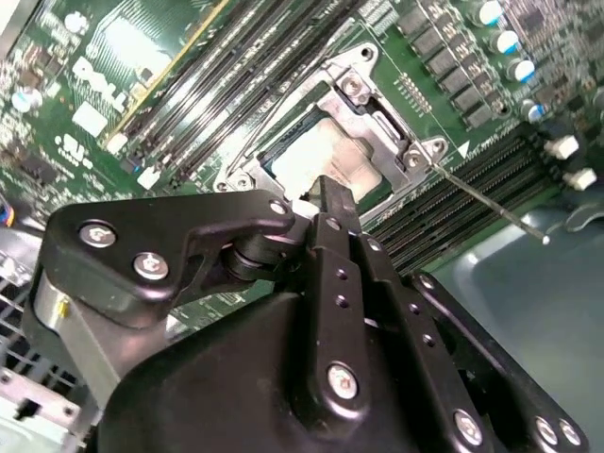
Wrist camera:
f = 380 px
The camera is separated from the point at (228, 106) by 0.172 m.
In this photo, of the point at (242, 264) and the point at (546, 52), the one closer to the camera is the point at (242, 264).
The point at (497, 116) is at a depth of 0.174 m.
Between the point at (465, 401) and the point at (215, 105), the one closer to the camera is the point at (465, 401).
